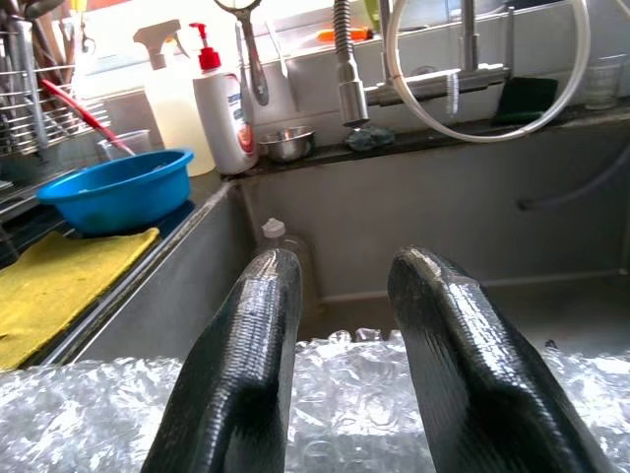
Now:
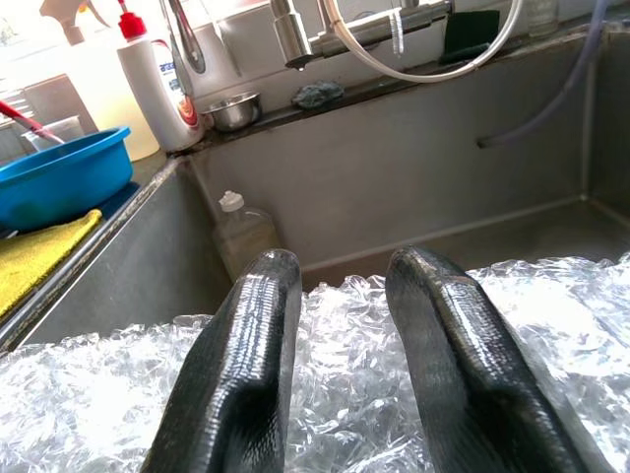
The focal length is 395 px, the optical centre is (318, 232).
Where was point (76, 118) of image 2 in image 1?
[146, 132]
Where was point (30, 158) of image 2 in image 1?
[103, 166]
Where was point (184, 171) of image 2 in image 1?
[234, 194]
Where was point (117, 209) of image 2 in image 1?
[173, 229]
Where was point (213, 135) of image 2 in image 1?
[265, 163]
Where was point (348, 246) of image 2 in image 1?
[378, 284]
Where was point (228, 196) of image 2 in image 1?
[272, 223]
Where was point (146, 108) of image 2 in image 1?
[209, 134]
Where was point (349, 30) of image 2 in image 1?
[407, 84]
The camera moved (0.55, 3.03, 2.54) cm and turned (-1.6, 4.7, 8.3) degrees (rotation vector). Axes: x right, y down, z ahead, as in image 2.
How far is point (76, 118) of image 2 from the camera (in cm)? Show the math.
In image 1: (146, 132)
Lens distortion: small
Without the rotation = (146, 132) rotated by (1.6, -4.7, -8.3) degrees = (90, 145)
Disparity in y = 145 - 118 = 27 px
Pixels from centre = 145 - 232 = -87 px
Depth = (focal length × move down - pixels from centre × move ahead) / disparity = (395 × 3.03 - (-87) × 2.54) / 27 = (1196.85 - (-220.98)) / 27 = 1417.83 / 27 = 52.5 cm
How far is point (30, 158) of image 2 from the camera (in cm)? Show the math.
In image 1: (103, 166)
Lens distortion: small
Without the rotation = (103, 166) rotated by (1.6, -4.7, -8.3) degrees = (49, 187)
Disparity in y = 187 - 158 = 29 px
Pixels from centre = 187 - 232 = -45 px
Depth = (focal length × move down - pixels from centre × move ahead) / disparity = (395 × 3.03 - (-45) × 2.54) / 29 = (1196.85 - (-114.3)) / 29 = 1311.15 / 29 = 45.2 cm
